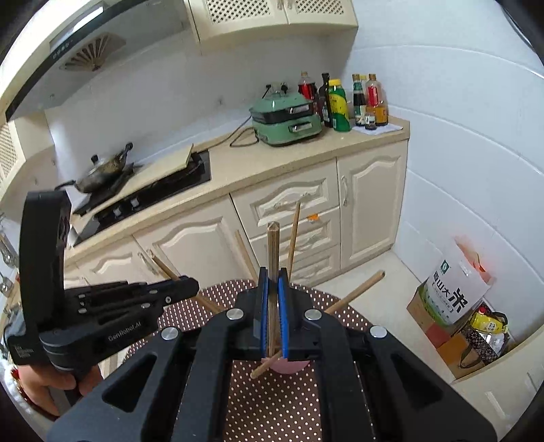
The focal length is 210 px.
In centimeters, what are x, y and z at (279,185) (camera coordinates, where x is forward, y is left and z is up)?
(70.6, -3.0, 12.4)

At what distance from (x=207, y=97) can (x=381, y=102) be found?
2.846 ft

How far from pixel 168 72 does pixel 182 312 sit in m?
1.10

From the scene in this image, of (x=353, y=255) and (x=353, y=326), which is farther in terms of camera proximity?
(x=353, y=255)

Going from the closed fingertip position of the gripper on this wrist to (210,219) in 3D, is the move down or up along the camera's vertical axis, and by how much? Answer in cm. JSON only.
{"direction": "up", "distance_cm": 4.5}

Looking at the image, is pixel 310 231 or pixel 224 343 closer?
pixel 224 343

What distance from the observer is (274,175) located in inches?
26.48

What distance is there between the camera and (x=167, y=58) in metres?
0.74

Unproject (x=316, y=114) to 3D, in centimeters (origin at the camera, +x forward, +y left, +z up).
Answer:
(73.4, -17.9, 42.4)

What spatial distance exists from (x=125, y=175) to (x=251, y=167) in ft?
2.03

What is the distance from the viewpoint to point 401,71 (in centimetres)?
57.1

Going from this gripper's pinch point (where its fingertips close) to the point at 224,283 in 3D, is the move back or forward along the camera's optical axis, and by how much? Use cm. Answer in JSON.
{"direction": "forward", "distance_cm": 31.4}

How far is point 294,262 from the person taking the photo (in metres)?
0.95

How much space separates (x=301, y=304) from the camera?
9.2 centimetres

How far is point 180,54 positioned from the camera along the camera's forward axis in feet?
2.44

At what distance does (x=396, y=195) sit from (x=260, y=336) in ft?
3.49

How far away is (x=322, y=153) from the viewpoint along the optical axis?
678mm

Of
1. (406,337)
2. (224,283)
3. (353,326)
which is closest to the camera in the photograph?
(353,326)

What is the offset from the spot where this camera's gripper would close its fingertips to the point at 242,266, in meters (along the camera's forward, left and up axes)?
(0.743, 0.121, -0.154)

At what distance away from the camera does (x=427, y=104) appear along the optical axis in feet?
1.79

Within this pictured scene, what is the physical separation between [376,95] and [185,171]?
2.939 ft

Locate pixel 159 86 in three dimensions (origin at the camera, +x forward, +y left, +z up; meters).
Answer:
(0.813, 0.584, 0.711)

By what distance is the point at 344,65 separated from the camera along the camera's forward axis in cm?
87.7

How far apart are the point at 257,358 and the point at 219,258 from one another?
2.540ft

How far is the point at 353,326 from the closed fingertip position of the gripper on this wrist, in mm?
259

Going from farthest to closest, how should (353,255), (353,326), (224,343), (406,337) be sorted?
(353,255) → (406,337) → (353,326) → (224,343)

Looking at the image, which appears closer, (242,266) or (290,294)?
(290,294)
